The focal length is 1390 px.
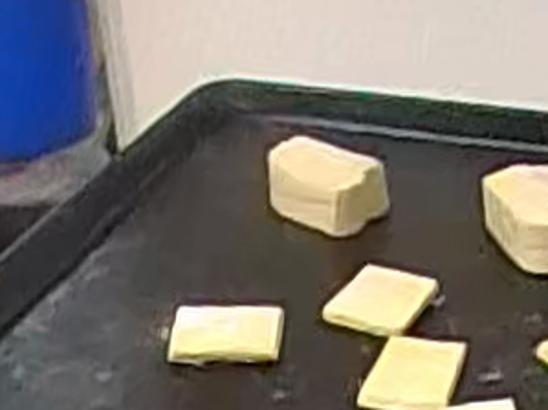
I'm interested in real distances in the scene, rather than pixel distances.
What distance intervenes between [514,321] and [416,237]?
29.0 cm

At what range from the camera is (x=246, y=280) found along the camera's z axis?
814 millimetres

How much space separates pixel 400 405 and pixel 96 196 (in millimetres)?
287

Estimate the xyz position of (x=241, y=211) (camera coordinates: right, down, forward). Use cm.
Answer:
(-2.1, 0.4, 90.8)

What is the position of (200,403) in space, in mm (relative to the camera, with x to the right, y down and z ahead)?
(-38, 104, 733)

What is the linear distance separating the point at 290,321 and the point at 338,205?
0.123 m

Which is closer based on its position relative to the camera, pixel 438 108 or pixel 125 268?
pixel 125 268

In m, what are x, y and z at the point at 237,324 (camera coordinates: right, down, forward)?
(-0.020, 0.066, 0.767)

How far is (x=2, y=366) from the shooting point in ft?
2.537

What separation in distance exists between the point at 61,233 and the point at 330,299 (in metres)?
0.183

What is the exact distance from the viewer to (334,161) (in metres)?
0.875

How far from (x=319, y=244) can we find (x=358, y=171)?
2.03 inches

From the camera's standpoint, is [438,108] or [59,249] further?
[438,108]

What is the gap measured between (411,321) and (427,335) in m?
0.014

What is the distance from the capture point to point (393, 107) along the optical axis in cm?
99.6

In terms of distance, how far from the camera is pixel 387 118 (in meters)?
0.997

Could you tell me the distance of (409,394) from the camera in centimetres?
70.9

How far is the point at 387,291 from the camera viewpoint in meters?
0.797

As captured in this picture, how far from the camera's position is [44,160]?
237.1cm

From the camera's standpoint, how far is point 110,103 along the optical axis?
7.643 ft
